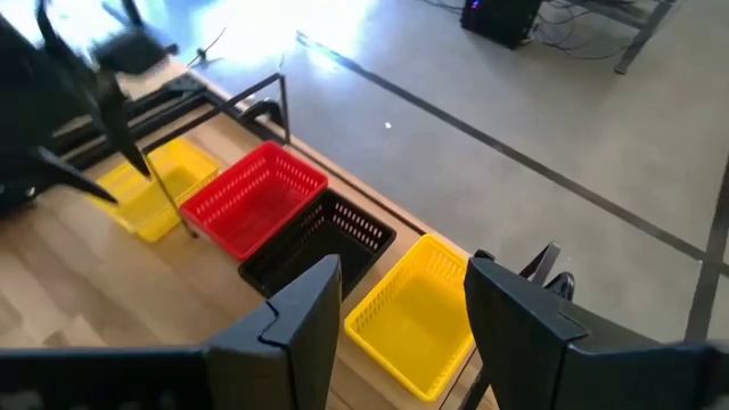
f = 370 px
Operator: the depth at point (112, 161)?
Robot: approximately 2.0 feet
Operator: the depth at point (617, 167)?
Robot: approximately 6.6 feet
Operator: the depth at point (5, 128)?
Robot: approximately 0.8 feet
Operator: the depth at point (538, 206)?
Robot: approximately 5.9 feet
Operator: the depth at point (655, 211)?
Robot: approximately 6.0 feet
Operator: the depth at point (549, 224)?
Robot: approximately 5.7 feet
Operator: How far apart, point to point, are point (655, 211) and point (5, 128)?
Robot: approximately 7.6 feet
Operator: What is the direct line distance between point (549, 224) and point (617, 167)?
Robot: approximately 2.1 feet
